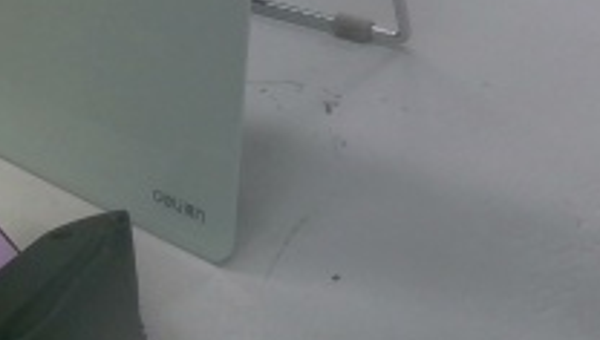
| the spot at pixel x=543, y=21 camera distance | 29.2 cm |
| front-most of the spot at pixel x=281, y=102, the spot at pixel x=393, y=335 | the spot at pixel x=393, y=335 |
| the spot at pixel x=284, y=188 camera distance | 21.8 cm |
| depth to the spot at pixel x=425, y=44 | 28.6 cm |
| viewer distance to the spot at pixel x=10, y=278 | 7.8 cm |
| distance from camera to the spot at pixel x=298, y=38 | 30.4 cm |
